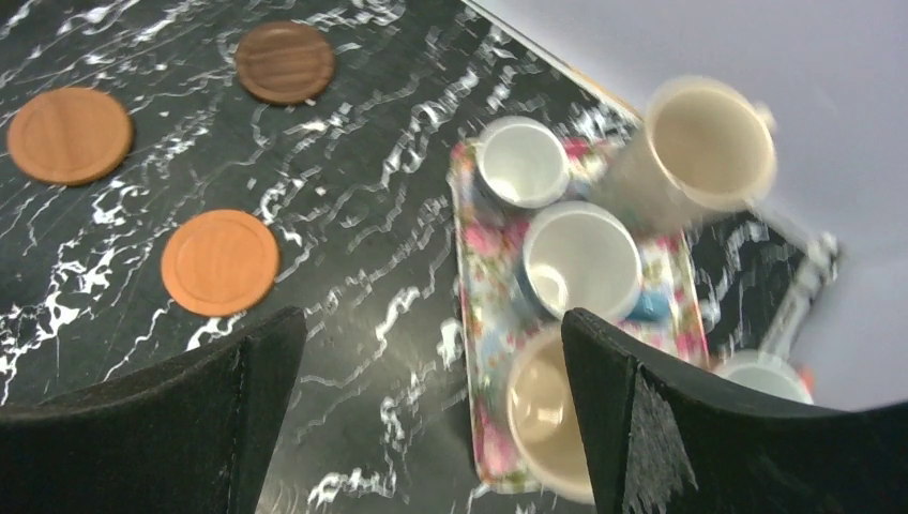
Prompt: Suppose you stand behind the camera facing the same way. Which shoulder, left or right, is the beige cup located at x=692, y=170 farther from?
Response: left

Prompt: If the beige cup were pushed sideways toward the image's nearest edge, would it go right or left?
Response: right

